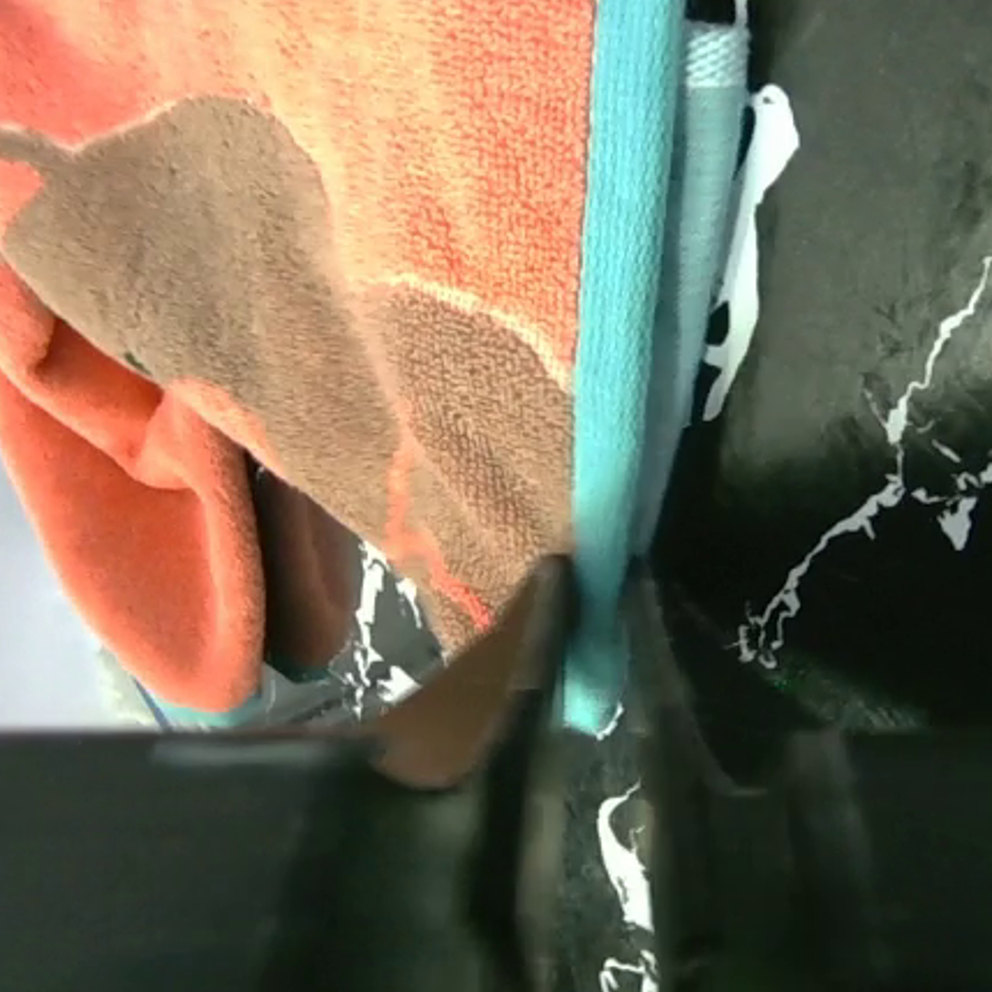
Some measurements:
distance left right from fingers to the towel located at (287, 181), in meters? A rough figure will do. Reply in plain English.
Laterally, the towel located at (287, 181) lies away from the gripper tips by 0.06 m to the left.
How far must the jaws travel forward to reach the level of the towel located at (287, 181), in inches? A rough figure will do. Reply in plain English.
The fingertips would draw even with the towel located at (287, 181) after a forward move of 3 in.
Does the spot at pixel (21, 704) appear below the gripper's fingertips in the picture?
Yes.
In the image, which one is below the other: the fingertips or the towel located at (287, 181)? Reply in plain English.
In the image, the fingertips are below the towel located at (287, 181).
